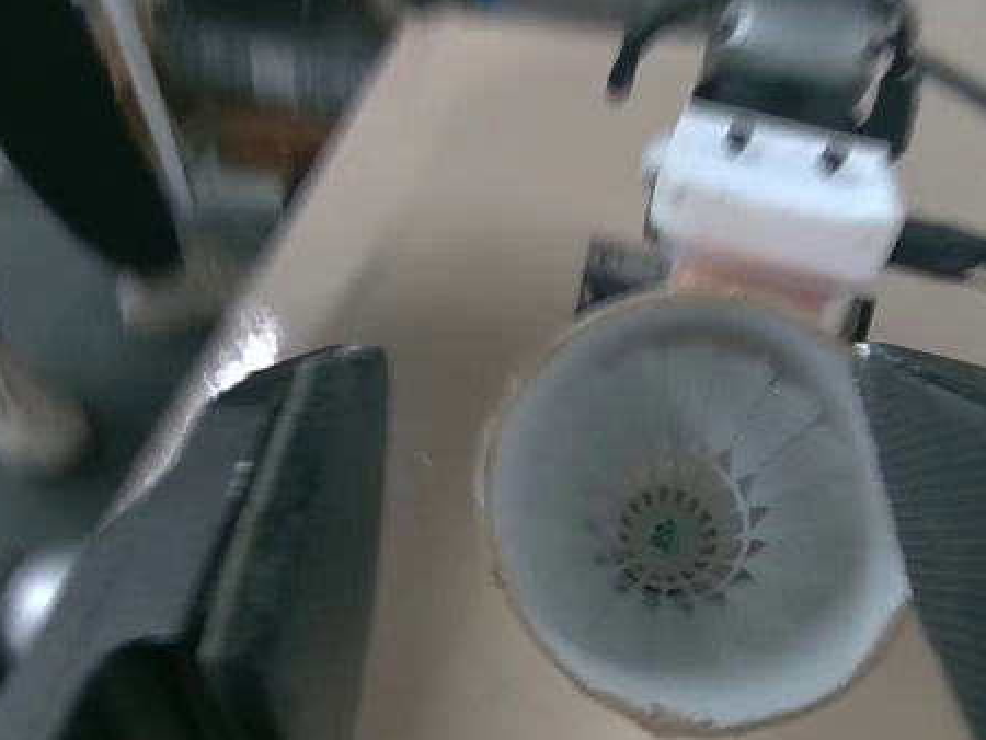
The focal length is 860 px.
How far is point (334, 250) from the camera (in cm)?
38.0
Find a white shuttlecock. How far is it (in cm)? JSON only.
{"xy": [647, 428], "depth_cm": 16.6}
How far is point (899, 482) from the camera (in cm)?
9.2
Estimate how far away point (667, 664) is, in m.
0.150
